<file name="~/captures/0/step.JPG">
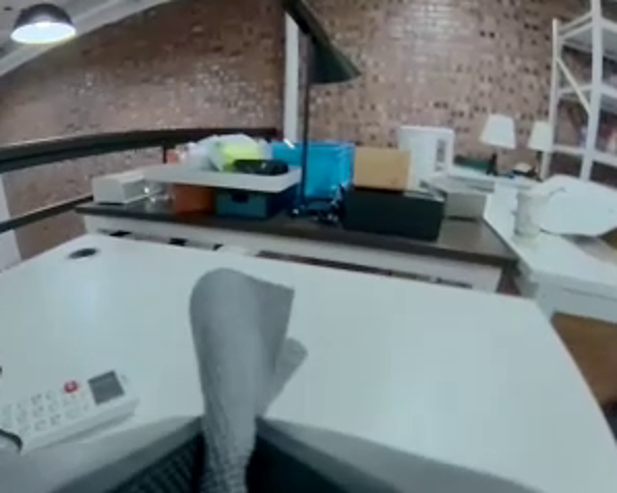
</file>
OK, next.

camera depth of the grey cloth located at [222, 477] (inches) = 3.1
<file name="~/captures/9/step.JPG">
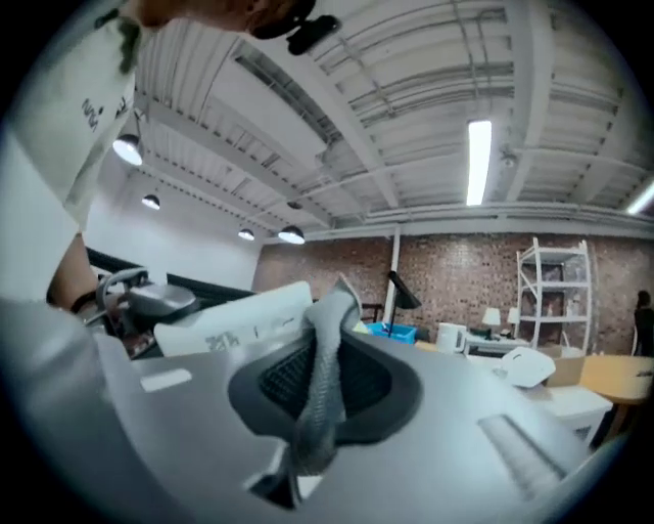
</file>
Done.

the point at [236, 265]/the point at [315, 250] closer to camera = point at [315, 250]
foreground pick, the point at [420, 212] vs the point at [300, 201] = point at [420, 212]
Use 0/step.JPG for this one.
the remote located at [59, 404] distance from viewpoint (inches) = 6.6
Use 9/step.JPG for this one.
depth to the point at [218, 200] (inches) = 125.4
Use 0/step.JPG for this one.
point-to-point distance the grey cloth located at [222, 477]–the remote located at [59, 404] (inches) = 7.5
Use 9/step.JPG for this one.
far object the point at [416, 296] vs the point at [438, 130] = point at [416, 296]
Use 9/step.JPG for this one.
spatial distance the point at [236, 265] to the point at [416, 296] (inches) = 217.2
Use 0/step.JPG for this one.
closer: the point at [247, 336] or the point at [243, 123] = point at [247, 336]
